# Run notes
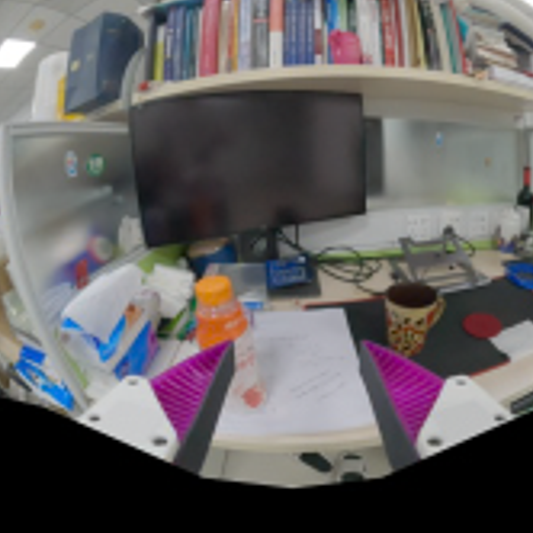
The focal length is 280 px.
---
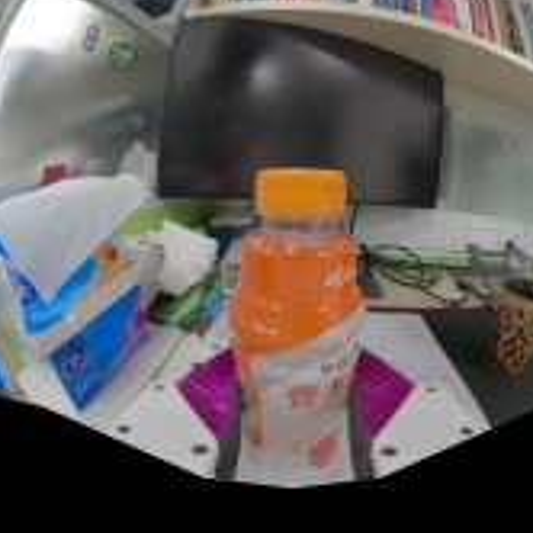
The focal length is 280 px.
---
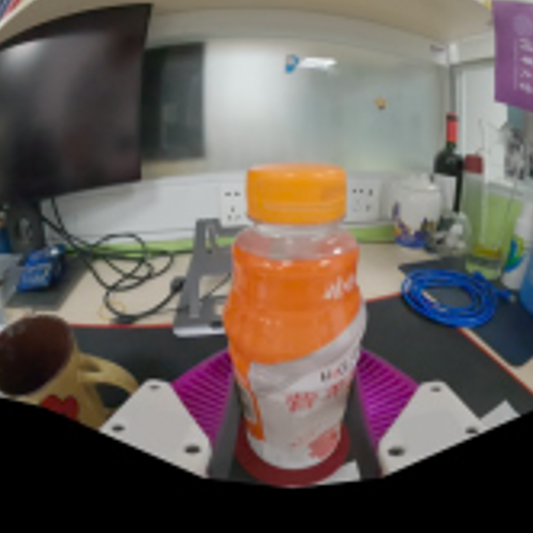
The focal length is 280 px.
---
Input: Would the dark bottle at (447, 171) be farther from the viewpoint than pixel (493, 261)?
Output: yes
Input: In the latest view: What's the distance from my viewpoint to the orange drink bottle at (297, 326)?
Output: 3.6 in
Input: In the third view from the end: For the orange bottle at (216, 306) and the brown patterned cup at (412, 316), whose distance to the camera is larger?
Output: the brown patterned cup
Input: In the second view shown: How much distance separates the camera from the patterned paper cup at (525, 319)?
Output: 8.0 in
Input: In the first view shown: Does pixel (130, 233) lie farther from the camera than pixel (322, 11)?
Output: yes
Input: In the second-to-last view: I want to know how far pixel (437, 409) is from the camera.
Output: 2.9 in
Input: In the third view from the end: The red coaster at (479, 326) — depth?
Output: 17.3 in
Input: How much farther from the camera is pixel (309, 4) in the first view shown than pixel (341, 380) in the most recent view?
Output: 11.6 in
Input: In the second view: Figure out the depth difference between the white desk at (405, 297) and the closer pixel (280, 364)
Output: 14.8 in
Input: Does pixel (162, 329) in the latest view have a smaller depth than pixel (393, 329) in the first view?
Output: yes
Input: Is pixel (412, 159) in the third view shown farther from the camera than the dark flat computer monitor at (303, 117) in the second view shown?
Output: yes
